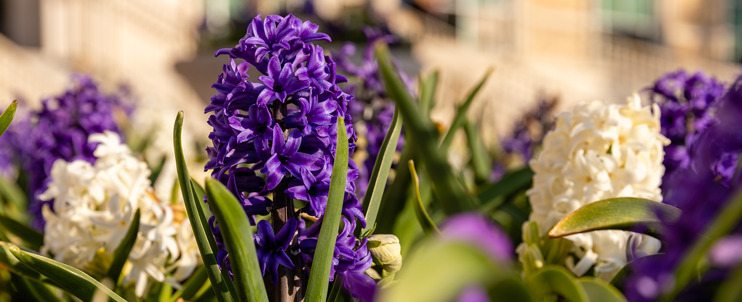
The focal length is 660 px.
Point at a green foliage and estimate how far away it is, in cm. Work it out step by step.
Pixel: (616, 217)
Endpoints: (549, 232), (679, 211)
Size in the image = √((679 - 549)² + (232 - 211)²) = 132 px
True size ≈ 6.9 cm
Distance from the camera = focal length × true size / size in the image = 660 × 6.9 / 132 = 34.5 cm
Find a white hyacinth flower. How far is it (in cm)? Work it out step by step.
Pixel: (599, 175)
Endpoints: (573, 272), (634, 93)
Size in the image = √((634 - 573)² + (272 - 93)²) = 189 px
True size ≈ 13.2 cm
Distance from the camera = focal length × true size / size in the image = 660 × 13.2 / 189 = 46.1 cm
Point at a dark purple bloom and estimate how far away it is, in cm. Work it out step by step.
Pixel: (282, 140)
Endpoints: (271, 15), (292, 266)
Size in the image = √((292 - 271)² + (266 - 15)²) = 252 px
True size ≈ 12.9 cm
Distance from the camera = focal length × true size / size in the image = 660 × 12.9 / 252 = 33.8 cm
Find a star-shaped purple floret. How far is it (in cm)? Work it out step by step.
Pixel: (274, 247)
Endpoints: (273, 283), (286, 221)
Size in the image = √((286 - 273)² + (283 - 221)²) = 63 px
True size ≈ 3.2 cm
Distance from the camera = focal length × true size / size in the image = 660 × 3.2 / 63 = 33.5 cm
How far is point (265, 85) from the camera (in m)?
0.336
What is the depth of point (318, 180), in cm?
33.7
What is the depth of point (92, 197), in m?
0.499
